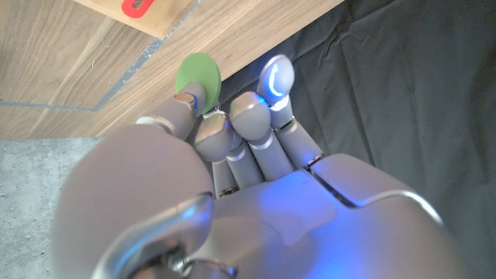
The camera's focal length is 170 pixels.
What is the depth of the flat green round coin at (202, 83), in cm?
11.3
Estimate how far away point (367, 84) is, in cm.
44.1
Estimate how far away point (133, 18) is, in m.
0.177
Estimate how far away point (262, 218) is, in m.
0.067
